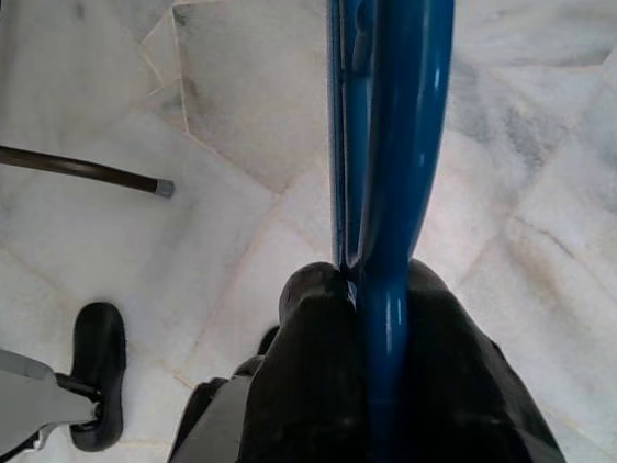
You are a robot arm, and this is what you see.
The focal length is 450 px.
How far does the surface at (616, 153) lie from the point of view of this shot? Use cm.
64.7

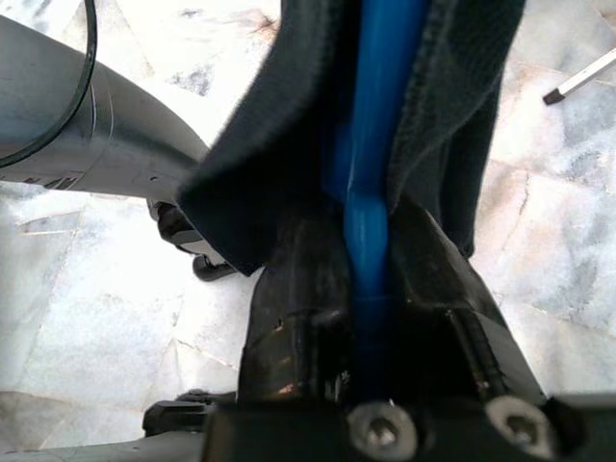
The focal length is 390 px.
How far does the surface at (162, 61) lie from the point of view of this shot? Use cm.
94.8

